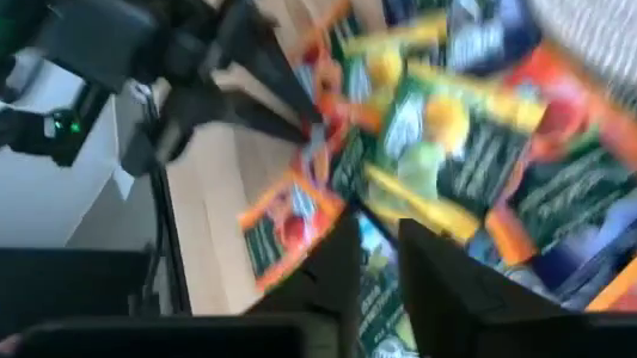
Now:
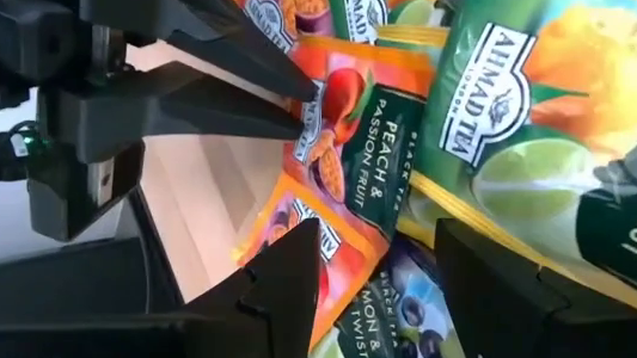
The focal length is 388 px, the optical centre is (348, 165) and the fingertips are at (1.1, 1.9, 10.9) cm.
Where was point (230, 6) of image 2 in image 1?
[286, 65]
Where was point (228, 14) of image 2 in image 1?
[286, 69]
